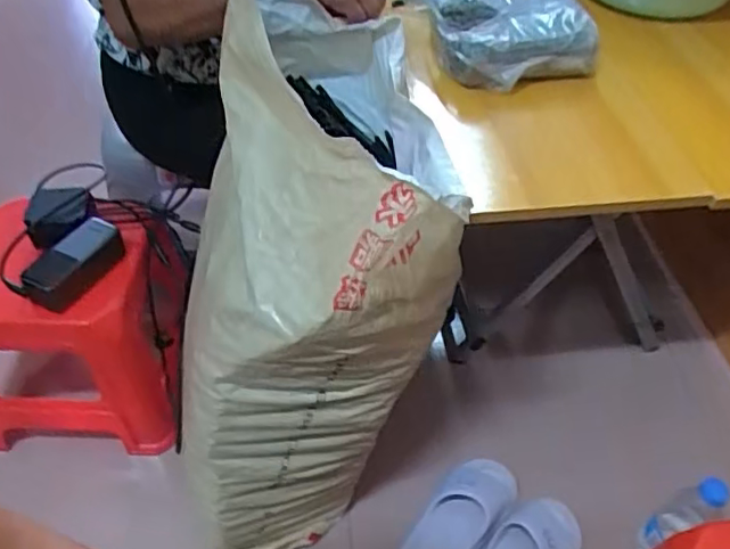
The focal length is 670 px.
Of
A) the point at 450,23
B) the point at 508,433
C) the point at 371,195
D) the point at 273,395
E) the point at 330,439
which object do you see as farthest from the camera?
the point at 508,433

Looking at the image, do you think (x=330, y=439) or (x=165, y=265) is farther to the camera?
(x=165, y=265)

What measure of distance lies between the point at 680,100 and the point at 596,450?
539mm

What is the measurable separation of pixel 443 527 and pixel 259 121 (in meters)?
0.614

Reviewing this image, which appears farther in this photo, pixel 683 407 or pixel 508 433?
pixel 508 433

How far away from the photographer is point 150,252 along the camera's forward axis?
3.071ft

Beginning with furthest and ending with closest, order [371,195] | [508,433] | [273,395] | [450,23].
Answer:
[508,433], [450,23], [273,395], [371,195]

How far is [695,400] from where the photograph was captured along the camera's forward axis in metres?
1.010

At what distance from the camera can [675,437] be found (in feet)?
3.290

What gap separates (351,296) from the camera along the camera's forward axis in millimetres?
569

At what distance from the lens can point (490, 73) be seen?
85.1cm

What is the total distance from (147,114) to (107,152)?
16.4cm

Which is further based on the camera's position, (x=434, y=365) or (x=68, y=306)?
(x=434, y=365)

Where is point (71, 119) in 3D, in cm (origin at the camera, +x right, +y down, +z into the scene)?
(-74.1, -39.2, 171.3)

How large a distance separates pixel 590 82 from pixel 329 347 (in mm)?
560

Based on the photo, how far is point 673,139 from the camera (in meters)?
0.892

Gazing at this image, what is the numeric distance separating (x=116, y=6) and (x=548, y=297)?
79.9 cm

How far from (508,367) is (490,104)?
0.477m

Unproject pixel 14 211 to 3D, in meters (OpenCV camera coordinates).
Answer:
(-0.463, -0.084, 0.900)

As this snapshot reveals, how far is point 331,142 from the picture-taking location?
1.866 feet

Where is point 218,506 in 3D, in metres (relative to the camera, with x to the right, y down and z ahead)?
(-0.177, 0.280, 0.819)

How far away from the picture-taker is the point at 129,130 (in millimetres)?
959

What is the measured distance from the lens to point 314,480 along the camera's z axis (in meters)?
0.838
